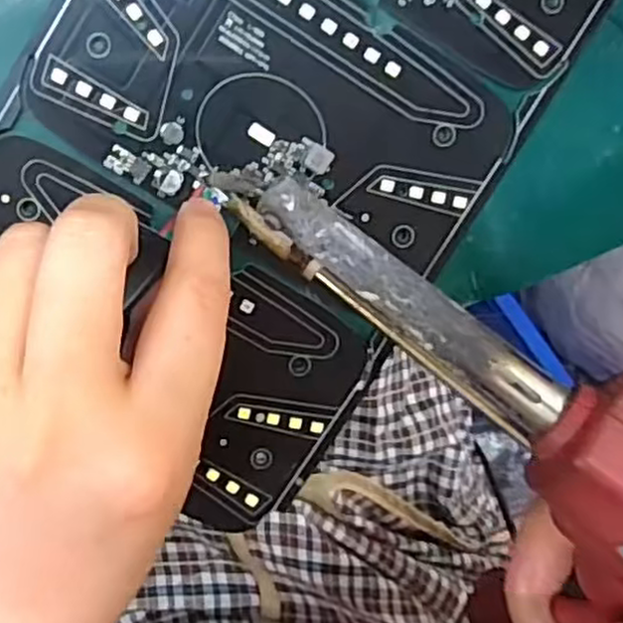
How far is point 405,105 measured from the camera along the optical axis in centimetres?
20.9

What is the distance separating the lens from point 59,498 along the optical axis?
14.0 cm

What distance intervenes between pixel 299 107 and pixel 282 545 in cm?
21.2

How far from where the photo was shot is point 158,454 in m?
0.146

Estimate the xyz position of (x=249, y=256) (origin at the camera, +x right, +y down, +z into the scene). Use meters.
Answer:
(-0.019, -0.017, 0.208)

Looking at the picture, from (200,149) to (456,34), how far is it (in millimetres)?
81

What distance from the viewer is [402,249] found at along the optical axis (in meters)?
0.221

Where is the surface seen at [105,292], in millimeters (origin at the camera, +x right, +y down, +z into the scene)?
(-43, -4, 143)

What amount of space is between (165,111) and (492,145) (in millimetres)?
98

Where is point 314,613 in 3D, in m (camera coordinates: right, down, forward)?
(-0.003, 0.117, 0.307)

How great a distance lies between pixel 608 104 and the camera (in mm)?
229

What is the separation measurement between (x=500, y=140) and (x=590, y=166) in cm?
3.1

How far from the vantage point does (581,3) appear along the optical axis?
0.216 meters

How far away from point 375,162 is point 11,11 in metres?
0.111

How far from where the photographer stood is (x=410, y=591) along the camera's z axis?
1.175 ft

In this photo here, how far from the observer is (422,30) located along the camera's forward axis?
205 millimetres

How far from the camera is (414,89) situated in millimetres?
209
